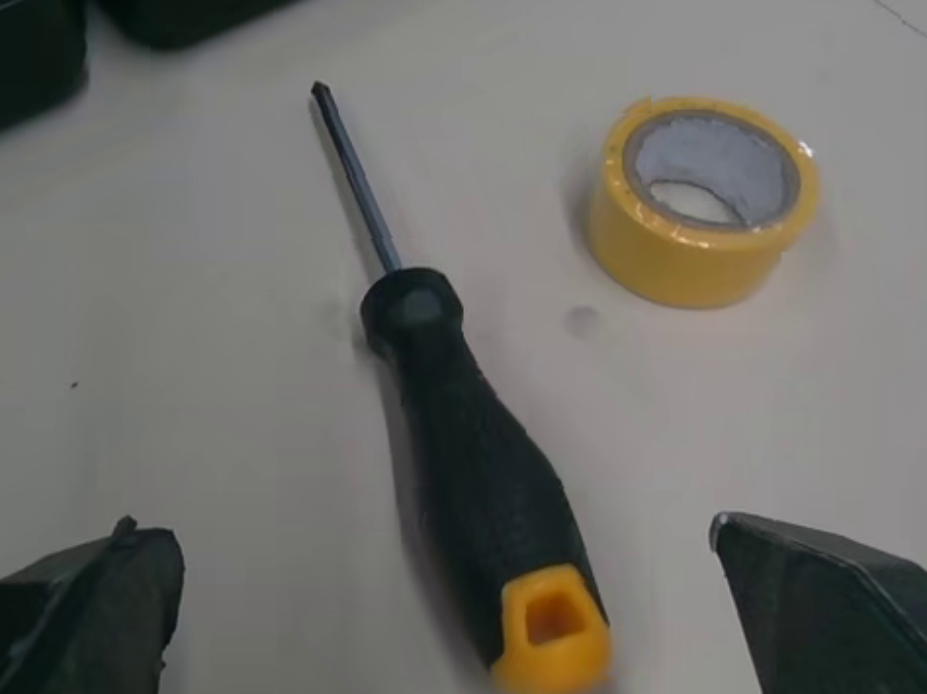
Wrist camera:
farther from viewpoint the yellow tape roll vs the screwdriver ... yellow tape roll
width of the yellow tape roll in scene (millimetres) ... 44
